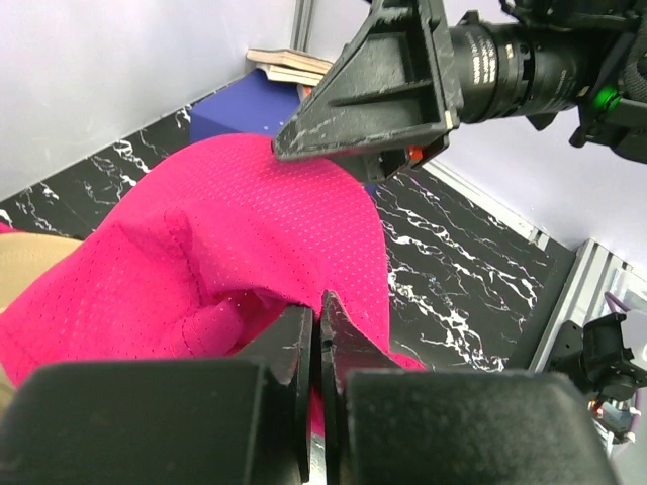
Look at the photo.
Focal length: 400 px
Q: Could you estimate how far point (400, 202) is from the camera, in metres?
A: 0.709 m.
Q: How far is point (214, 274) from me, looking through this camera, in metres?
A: 0.146 m.
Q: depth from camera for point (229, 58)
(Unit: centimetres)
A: 75.4 cm.
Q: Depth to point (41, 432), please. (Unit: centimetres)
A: 3.0 cm.
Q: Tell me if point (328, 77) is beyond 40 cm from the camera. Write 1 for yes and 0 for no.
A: 0
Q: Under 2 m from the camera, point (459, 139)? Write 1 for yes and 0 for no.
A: 1
